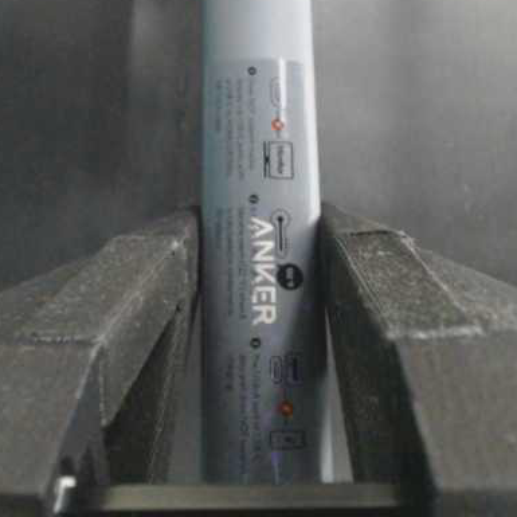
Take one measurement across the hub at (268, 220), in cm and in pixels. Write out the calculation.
Physical size ≈ 2.1 cm
Edges: (201, 221), (318, 220)
Size in pixels = sqrt((318 - 201)^2 + (221 - 220)^2) = 117 px
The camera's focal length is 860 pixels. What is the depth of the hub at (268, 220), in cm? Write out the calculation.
Depth = focal length * physical size / size in pixels = 860 * 2.1 / 117 = 15.4 cm
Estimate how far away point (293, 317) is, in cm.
14.8
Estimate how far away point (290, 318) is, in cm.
14.8
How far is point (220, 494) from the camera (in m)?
0.082
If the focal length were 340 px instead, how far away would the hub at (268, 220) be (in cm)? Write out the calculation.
Depth = focal length * physical size / size in pixels = 340 * 2.1 / 117 = 6.1 cm
